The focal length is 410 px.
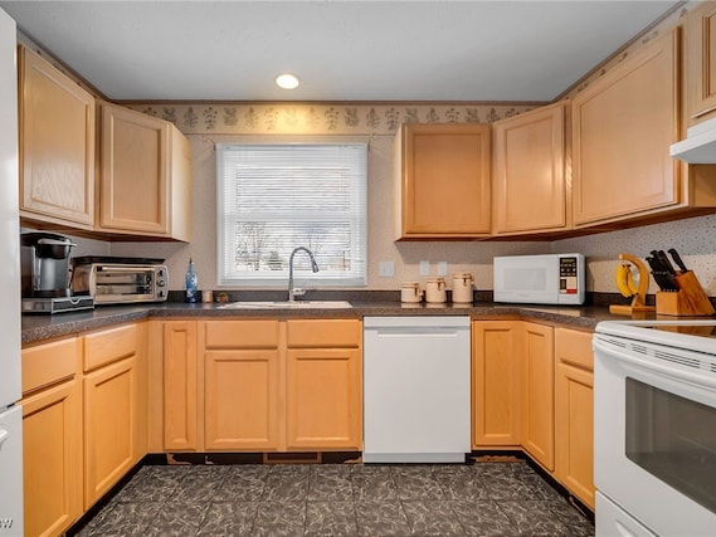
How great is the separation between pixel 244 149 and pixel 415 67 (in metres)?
1.29

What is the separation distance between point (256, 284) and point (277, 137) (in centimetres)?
106

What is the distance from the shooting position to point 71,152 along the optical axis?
1930mm

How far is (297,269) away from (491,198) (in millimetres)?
1402

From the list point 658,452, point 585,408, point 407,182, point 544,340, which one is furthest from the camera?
point 407,182

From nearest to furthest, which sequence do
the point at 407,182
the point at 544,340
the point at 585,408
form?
the point at 585,408 → the point at 544,340 → the point at 407,182

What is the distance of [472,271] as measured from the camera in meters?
2.95

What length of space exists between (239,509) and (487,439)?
1.37 m

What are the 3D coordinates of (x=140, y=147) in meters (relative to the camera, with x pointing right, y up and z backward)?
(-1.30, 0.72, -2.38)

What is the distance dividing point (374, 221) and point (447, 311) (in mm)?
939

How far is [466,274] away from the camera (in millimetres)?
2788

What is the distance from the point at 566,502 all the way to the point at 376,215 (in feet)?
6.50

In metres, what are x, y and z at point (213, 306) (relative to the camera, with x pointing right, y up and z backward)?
(-0.90, -0.23, -2.49)

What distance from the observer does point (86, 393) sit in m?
1.66

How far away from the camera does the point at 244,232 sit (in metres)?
2.90

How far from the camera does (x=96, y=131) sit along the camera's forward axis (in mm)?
2202

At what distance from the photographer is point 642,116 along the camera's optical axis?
1.81 meters

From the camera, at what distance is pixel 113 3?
1822 mm

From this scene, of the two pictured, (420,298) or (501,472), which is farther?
(420,298)

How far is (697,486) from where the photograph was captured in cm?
108

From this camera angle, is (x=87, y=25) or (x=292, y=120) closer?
(x=87, y=25)

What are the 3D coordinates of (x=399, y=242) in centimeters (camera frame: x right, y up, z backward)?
(30, 19, -293)
